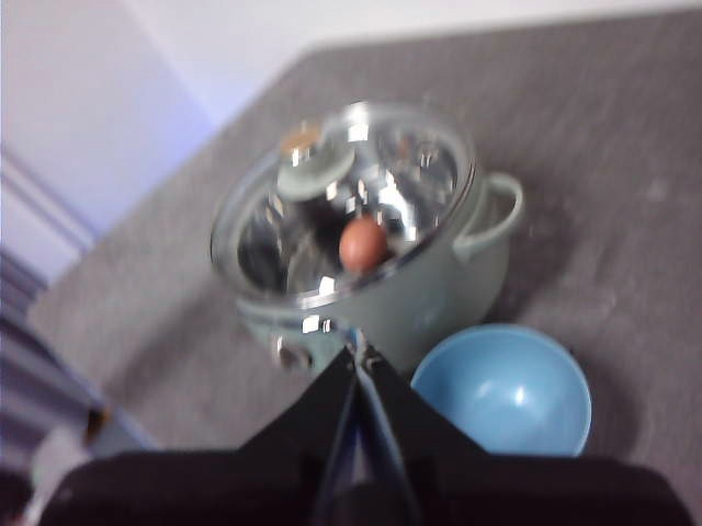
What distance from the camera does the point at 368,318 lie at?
349mm

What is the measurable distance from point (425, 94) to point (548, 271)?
386mm

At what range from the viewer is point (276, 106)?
91.5cm

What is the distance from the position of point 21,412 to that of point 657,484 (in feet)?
5.67

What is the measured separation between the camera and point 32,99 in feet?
4.08

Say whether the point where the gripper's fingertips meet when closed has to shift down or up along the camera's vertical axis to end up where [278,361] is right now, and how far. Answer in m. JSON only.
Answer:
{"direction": "down", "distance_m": 0.048}

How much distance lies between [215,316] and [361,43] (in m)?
0.64

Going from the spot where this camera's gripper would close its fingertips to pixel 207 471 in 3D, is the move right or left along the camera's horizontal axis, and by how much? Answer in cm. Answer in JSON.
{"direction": "left", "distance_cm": 1.7}

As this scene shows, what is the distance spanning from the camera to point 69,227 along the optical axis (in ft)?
4.48

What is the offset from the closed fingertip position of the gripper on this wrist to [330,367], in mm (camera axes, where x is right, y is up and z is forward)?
(-7, 1, -20)

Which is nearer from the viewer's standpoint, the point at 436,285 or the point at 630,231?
the point at 436,285

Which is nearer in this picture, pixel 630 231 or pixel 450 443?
pixel 450 443

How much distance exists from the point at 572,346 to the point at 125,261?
647 millimetres

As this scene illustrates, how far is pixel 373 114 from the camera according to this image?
0.46m

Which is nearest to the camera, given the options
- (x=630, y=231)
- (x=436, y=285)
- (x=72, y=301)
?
(x=436, y=285)

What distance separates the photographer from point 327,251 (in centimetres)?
50.1

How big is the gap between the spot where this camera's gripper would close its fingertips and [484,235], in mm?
228

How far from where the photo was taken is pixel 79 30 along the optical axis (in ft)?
4.17

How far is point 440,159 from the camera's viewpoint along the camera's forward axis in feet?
1.35

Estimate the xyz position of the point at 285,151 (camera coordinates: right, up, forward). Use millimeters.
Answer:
(-56, 83, 374)

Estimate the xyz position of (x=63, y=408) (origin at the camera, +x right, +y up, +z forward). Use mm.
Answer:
(-906, -450, 1518)

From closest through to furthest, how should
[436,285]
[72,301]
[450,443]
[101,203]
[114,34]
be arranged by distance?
1. [450,443]
2. [436,285]
3. [72,301]
4. [114,34]
5. [101,203]

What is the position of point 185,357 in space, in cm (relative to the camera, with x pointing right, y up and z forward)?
(-19.7, -11.0, 56.4)

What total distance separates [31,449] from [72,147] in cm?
86.4

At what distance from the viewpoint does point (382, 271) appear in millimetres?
333

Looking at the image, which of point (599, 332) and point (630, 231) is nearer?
point (599, 332)

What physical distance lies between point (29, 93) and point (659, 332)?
1.44 meters
